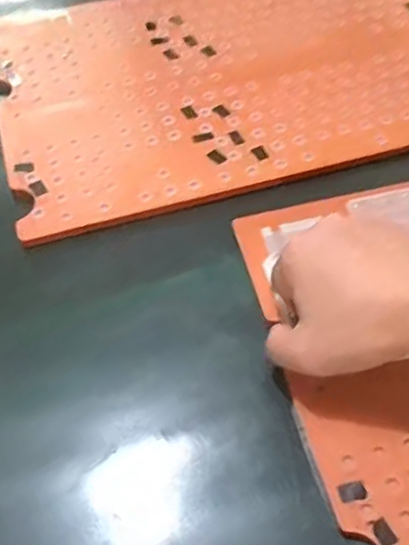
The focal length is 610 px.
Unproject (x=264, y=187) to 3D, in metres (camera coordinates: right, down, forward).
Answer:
(0.046, -0.063, 0.464)

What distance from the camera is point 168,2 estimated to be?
0.612 m

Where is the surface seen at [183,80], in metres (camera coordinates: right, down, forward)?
(-0.017, -0.162, 0.535)

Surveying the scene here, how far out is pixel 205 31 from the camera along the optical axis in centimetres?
57.8

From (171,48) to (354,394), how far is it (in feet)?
1.193

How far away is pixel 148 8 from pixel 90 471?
447 millimetres

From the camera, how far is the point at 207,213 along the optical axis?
0.448m

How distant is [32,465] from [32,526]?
0.036 meters

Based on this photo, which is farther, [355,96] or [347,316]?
[355,96]

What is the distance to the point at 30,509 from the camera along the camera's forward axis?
1.106ft

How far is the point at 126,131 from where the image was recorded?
19.76 inches

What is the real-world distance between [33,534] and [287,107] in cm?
36.9

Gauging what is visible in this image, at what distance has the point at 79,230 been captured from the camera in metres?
0.446

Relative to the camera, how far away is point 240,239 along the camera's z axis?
0.433 metres

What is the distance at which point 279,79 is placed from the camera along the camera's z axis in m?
0.537

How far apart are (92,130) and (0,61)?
0.423 ft

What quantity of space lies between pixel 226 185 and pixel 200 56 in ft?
0.520

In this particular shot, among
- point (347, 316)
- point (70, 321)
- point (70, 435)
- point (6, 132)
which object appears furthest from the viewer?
point (6, 132)

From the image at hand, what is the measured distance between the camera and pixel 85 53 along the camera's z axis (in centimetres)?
56.8

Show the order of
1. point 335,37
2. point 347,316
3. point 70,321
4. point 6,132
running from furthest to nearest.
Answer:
point 335,37 → point 6,132 → point 70,321 → point 347,316

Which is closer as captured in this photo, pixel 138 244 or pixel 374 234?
pixel 374 234

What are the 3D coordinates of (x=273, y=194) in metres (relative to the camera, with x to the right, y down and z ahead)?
(0.052, -0.058, 0.459)

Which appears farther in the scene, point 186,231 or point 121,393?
point 186,231
